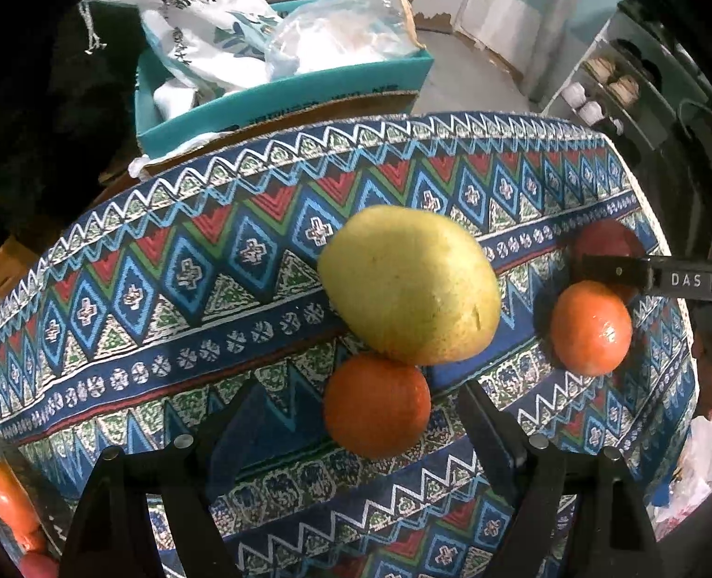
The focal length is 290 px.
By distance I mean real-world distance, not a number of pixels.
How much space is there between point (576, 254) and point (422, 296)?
169 mm

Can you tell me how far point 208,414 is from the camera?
114mm

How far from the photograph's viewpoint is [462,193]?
173mm

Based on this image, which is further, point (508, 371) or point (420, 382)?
point (508, 371)

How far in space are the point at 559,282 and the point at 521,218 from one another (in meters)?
0.06

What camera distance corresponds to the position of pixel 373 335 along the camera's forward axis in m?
0.10

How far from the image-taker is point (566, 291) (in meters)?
0.14

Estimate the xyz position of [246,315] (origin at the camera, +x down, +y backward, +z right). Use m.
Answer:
(0.012, -0.135, -0.055)

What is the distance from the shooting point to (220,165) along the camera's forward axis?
0.14 metres

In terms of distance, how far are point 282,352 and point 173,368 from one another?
5.7 cm

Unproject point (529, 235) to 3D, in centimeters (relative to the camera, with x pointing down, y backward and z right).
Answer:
(-4.2, -18.2, 12.8)

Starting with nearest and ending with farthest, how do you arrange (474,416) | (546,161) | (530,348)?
(474,416) < (530,348) < (546,161)

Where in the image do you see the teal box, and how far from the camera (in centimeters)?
(288, 103), 24.0 centimeters

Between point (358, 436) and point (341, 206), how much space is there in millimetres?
115

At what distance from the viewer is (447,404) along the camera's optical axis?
141 mm

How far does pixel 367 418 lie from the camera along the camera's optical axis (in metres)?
0.10

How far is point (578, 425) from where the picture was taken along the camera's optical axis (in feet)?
0.47

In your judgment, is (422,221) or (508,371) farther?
(508,371)
